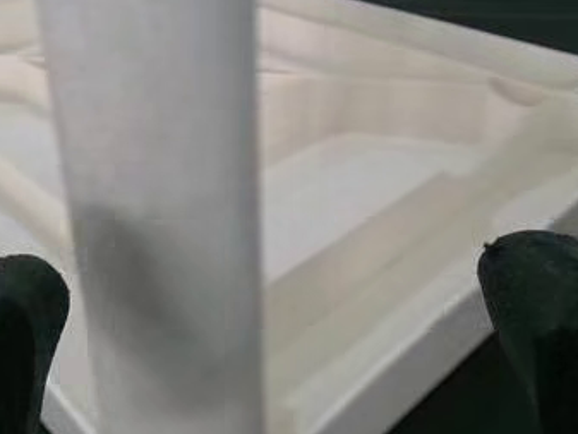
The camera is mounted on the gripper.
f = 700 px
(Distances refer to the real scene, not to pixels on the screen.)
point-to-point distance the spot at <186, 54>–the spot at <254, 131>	0.7 in.
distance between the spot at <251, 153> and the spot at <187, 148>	0.5 in.
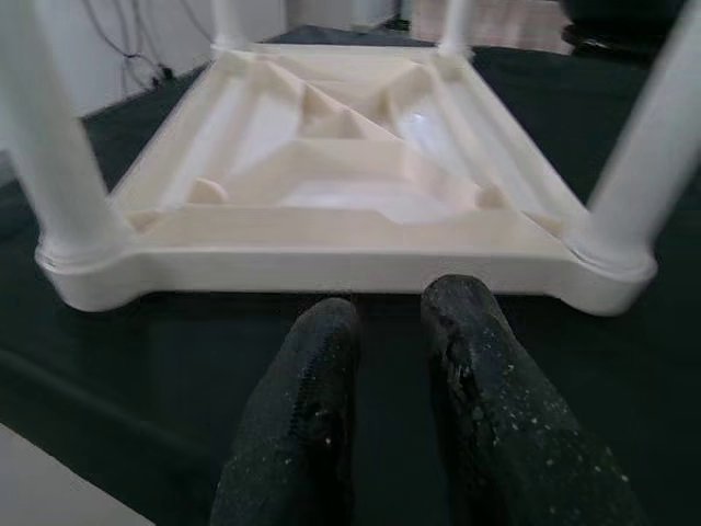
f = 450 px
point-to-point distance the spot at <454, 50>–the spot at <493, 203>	12.7 in.
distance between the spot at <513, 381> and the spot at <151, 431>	7.4 in.
